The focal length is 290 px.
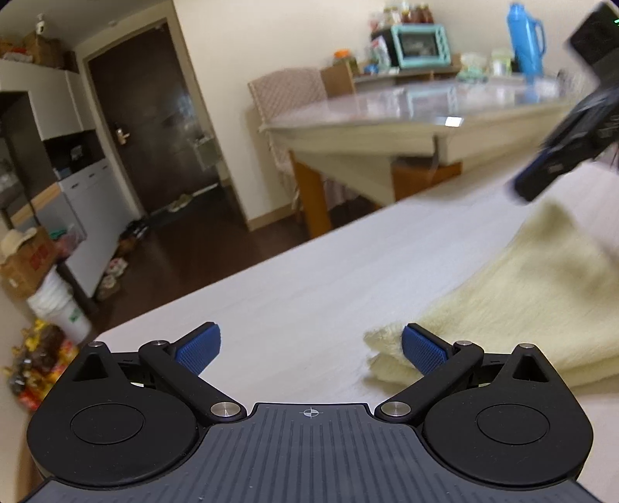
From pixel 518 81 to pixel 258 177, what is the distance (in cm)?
154.0

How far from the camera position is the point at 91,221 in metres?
1.845

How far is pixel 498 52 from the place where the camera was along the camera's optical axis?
796mm

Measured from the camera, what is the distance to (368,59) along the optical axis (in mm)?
1553

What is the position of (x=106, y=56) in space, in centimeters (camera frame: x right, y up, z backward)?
(-223.5, 218.3, -198.1)

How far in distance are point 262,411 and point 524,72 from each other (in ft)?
4.099

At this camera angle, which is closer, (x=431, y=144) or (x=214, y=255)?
(x=431, y=144)

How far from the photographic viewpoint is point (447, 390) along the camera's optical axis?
0.071m

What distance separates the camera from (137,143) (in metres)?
2.592

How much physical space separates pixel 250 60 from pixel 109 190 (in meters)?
1.951

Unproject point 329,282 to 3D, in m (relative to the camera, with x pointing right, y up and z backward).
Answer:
(0.017, -0.024, -0.258)

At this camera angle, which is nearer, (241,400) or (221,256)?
(241,400)

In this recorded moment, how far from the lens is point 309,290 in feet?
0.837

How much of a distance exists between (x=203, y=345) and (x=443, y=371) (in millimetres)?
98

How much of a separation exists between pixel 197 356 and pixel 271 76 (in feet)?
5.502

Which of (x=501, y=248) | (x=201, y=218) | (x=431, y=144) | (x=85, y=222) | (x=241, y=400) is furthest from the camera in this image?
(x=201, y=218)

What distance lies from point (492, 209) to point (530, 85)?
827mm

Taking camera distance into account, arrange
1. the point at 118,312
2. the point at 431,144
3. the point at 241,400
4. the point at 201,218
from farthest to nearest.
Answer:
1. the point at 201,218
2. the point at 118,312
3. the point at 431,144
4. the point at 241,400

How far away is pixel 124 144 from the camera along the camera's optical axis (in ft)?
8.352

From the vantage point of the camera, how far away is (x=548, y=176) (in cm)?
18.1

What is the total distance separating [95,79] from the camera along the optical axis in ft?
6.768

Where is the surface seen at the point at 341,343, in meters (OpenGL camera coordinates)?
(0.022, -0.062, -0.196)
